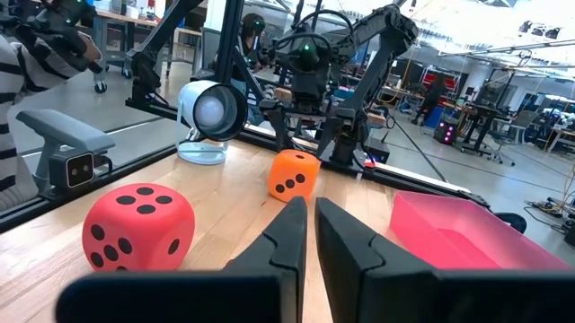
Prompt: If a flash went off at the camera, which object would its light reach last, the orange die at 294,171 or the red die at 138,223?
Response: the orange die

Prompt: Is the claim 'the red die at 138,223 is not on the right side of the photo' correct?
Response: yes

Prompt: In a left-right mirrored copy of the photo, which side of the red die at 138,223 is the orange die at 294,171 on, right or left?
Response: left

